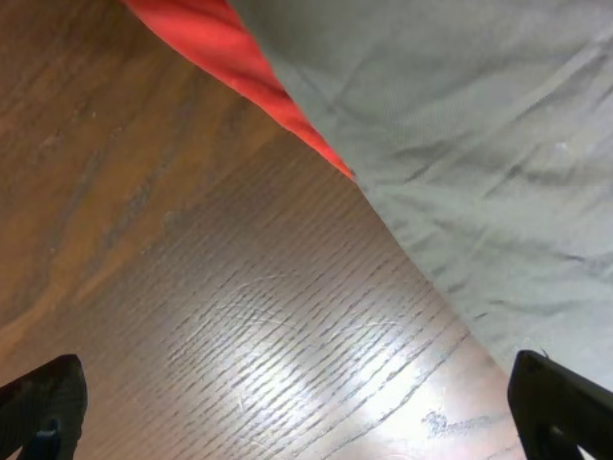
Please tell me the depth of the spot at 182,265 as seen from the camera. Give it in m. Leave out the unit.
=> 0.215
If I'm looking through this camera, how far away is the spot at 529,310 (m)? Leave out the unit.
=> 0.231
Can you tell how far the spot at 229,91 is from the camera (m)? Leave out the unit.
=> 0.197
